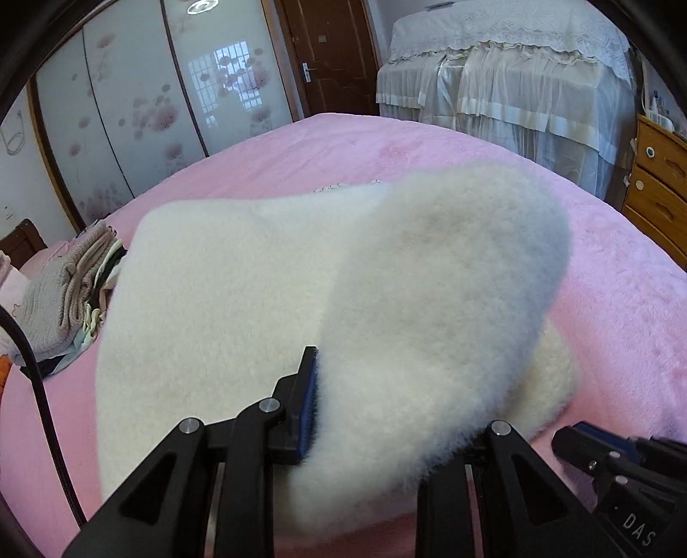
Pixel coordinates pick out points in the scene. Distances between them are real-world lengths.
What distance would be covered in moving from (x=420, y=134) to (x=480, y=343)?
22.34 inches

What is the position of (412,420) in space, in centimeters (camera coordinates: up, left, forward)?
(-3.4, -1.9, 6.2)

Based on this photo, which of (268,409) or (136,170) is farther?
(136,170)

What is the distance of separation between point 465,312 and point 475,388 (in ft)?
0.071

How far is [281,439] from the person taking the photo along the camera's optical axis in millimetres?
63

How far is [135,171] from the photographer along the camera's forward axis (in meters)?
1.398

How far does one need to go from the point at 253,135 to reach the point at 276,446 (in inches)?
81.75

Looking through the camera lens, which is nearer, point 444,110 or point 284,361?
point 284,361

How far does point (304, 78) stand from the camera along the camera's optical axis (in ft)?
6.189

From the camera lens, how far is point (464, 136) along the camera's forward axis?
0.448 m

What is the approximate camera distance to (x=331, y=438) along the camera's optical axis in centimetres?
6.8

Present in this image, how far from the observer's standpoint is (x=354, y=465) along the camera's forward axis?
60mm

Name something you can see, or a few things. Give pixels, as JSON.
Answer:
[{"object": "pink bed", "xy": [623, 309]}, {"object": "white fluffy garment", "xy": [241, 274]}, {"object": "door", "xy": [335, 56]}]

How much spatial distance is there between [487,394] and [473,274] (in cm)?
3.5

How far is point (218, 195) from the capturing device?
0.498m

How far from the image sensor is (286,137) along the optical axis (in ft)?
2.755

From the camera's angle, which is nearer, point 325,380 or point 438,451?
point 438,451

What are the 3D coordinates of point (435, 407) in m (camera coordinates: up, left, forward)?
(-0.031, -0.025, 0.062)
